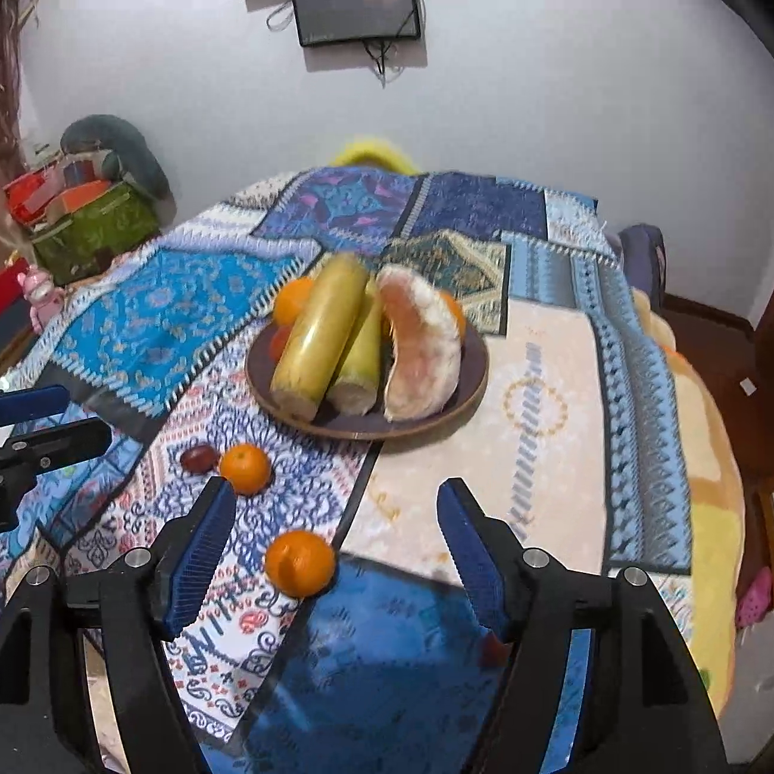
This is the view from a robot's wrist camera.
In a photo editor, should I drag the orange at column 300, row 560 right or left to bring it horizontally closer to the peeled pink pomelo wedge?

right

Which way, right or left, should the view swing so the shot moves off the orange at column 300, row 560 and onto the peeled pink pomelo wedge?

right

